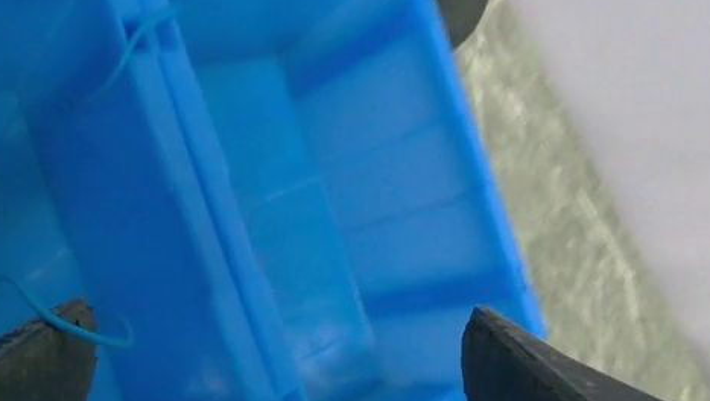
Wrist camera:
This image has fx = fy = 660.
Please tell me whether pixel (526, 354) or pixel (630, 353) is farther from the camera. Answer in a sentence.
Pixel (630, 353) is further.
How far does pixel (295, 78) lie from the point of view of this shot? Answer in a sentence.
The depth is 0.385 m.
Farther one, pixel (2, 111) or pixel (139, 240)? Tell me briefly.
Farther: pixel (2, 111)
Find the distance between pixel (627, 49) and the camera. Tell me briefly.
0.577 m, roughly.
Give me the range from the camera to pixel (467, 347). Tell me briefly.
Roughly 0.144 m from the viewpoint.
